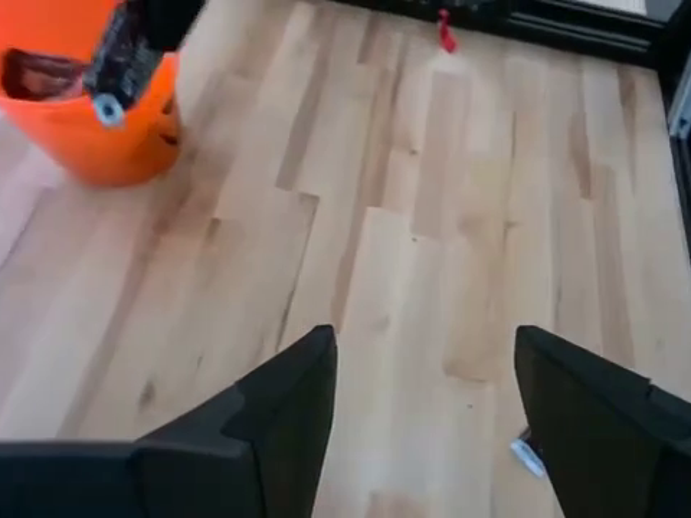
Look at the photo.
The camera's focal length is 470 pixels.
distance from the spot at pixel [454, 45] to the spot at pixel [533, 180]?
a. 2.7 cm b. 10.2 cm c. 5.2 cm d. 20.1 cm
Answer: d
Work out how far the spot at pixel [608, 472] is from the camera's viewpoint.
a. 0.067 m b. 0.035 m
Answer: a
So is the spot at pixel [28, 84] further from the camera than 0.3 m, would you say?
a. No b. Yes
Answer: b
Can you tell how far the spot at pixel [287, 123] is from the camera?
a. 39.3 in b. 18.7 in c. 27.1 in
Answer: b
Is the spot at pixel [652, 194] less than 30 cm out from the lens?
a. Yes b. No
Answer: b
